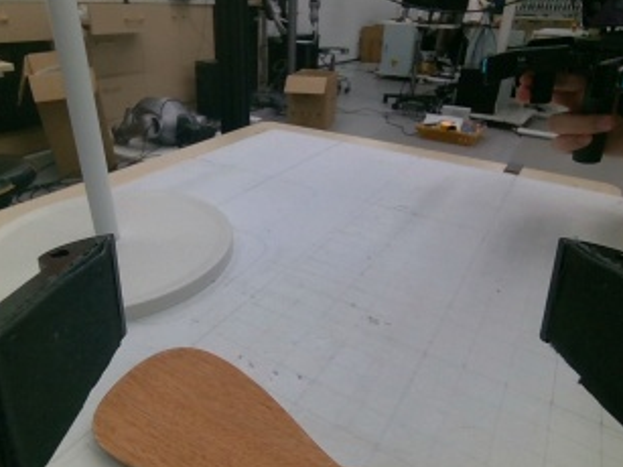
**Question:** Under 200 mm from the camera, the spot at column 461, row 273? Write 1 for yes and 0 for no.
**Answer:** 0

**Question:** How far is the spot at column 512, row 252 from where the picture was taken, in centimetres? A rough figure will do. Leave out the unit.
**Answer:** 40

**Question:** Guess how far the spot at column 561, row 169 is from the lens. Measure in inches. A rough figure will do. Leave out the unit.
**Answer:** 104

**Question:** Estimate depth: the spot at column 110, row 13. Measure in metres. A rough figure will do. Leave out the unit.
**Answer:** 2.71

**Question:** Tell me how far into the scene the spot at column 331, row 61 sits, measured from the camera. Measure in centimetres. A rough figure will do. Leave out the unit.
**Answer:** 451

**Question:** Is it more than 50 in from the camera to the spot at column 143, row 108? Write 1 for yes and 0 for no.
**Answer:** 1

